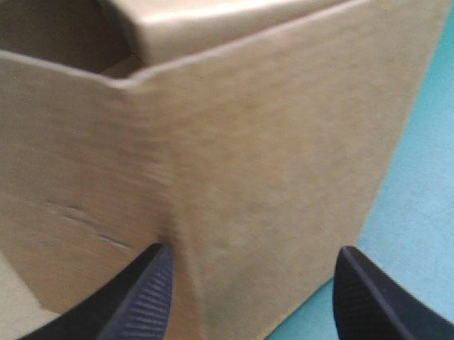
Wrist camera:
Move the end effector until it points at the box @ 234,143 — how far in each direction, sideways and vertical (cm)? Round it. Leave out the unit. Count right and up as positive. -1, 4
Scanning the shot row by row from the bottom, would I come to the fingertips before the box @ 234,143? yes
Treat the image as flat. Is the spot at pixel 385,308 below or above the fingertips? below
